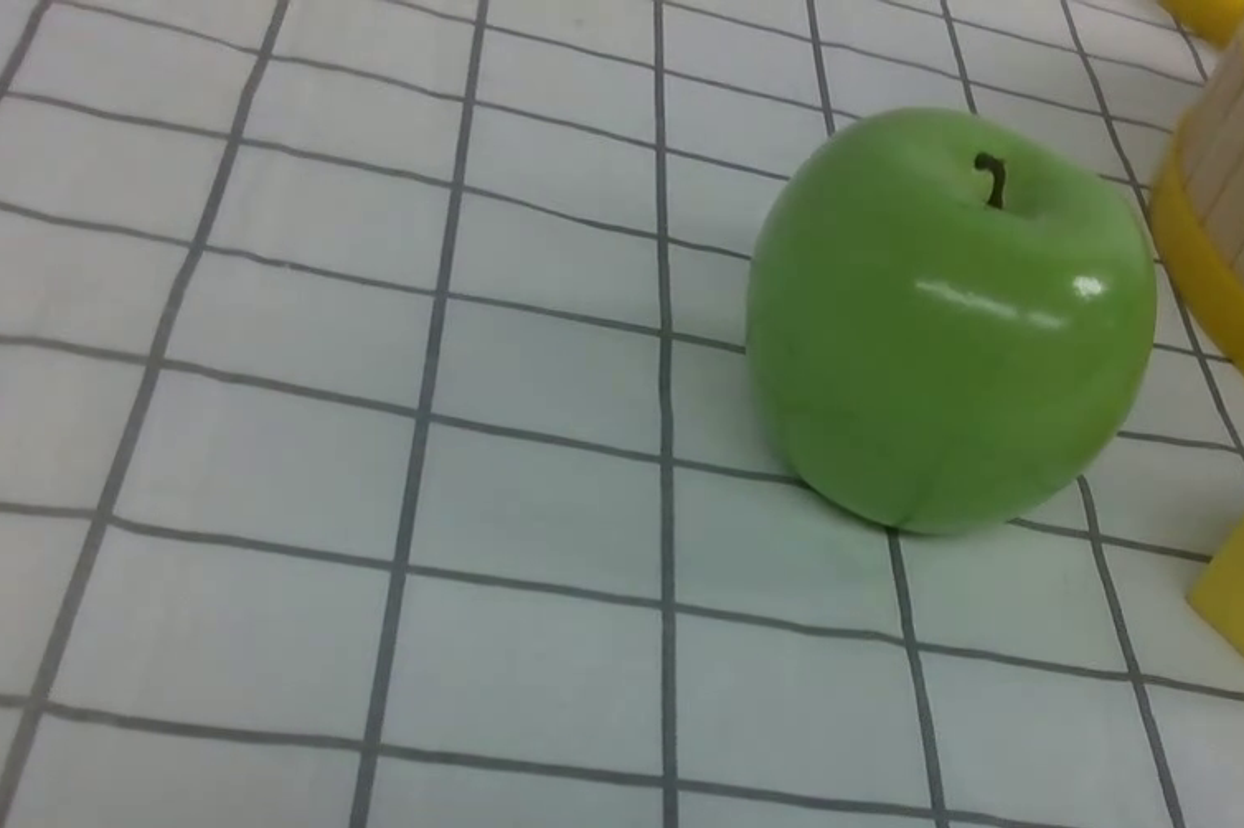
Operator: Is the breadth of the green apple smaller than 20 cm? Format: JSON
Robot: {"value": true}
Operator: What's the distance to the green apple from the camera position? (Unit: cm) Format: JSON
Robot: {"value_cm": 26.2}
